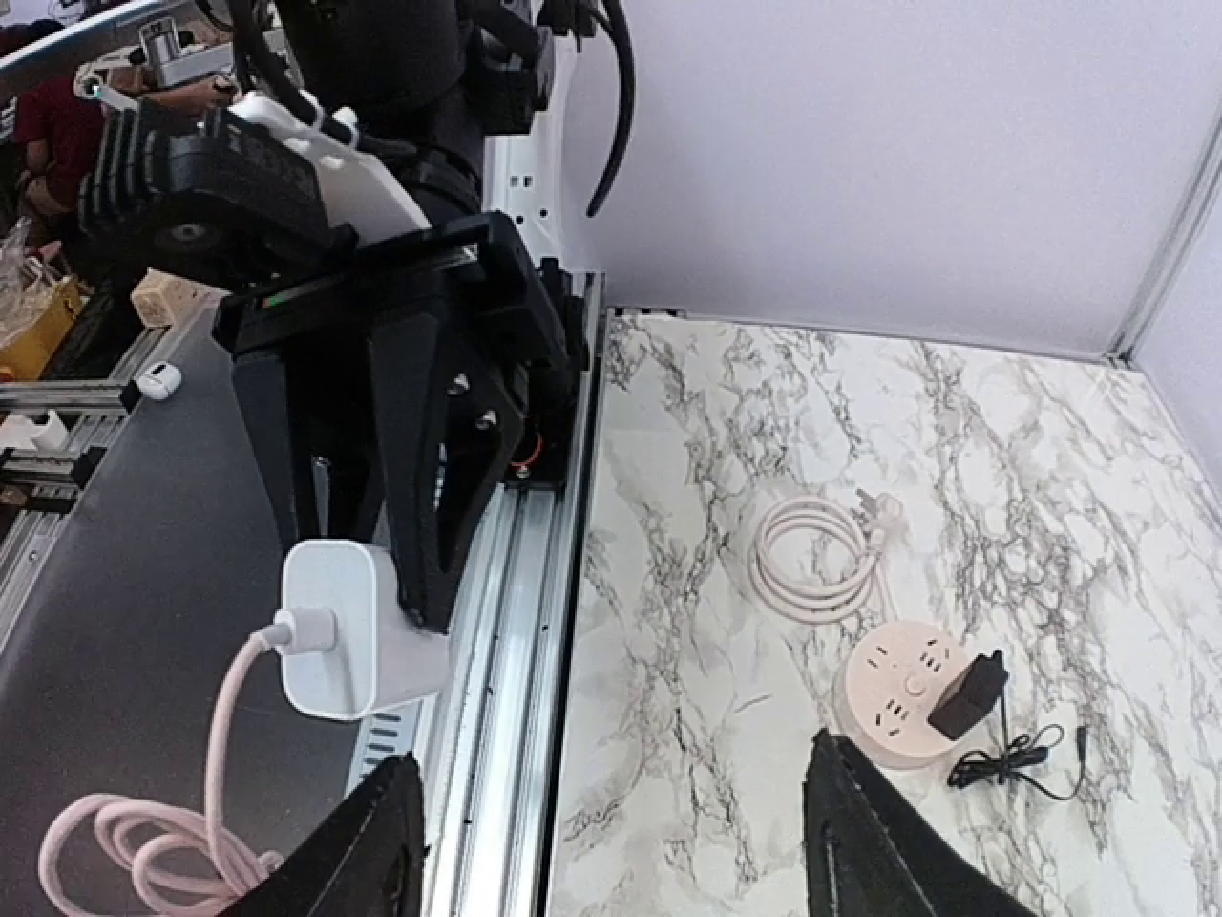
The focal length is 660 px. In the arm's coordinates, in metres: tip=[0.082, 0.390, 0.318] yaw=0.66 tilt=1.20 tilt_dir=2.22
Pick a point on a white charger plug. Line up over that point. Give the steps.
White charger plug: pixel (354, 663)
Going straight down, the gripper lands at: (590, 910)
Gap right in the picture ≈ -0.055 m
Gap up in the picture ≈ 0.034 m
Picture right, in the arm's axes = (cos(yaw), sin(yaw)) = (cos(0.66), sin(0.66)) = (0.790, 0.613)
Picture up, in the arm's axes = (-sin(yaw), cos(yaw)) = (-0.613, 0.790)
Move = gap right * picture right + gap up * picture up = -0.055 * (0.790, 0.613) + 0.034 * (-0.613, 0.790) = (-0.064, -0.007) m
Goal = tip + move = (0.082, 0.390) + (-0.064, -0.007) = (0.018, 0.383) m
Length of the move = sqrt((-0.064)^2 + (-0.007)^2) = 0.064 m
Lined up already (within 0.02 m)? 0.064 >= 0.02, so no
